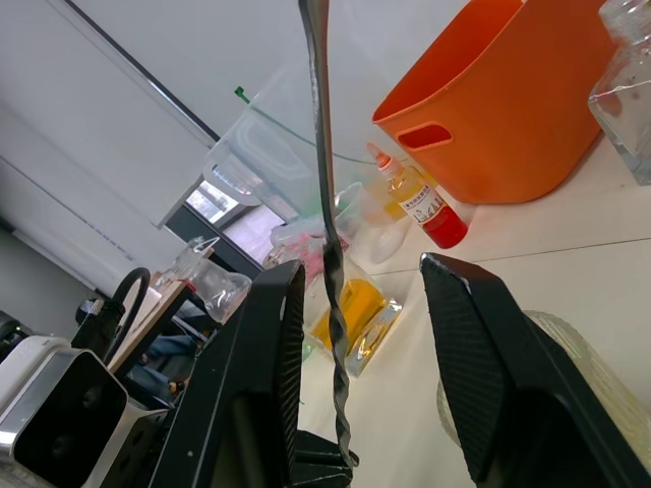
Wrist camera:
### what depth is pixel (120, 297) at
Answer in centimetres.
Looks like 19.8 centimetres.

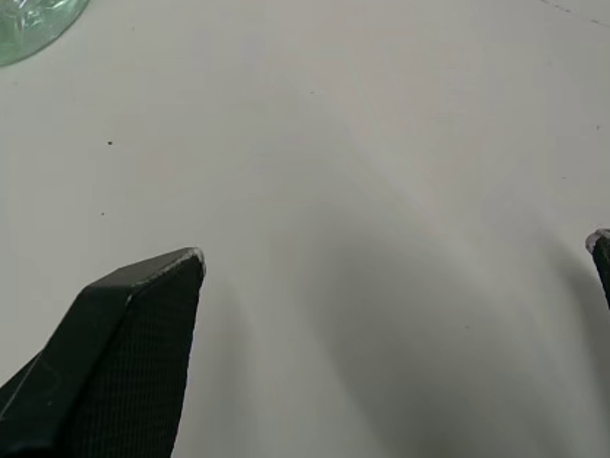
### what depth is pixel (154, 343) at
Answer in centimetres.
Looks like 7.9 centimetres.

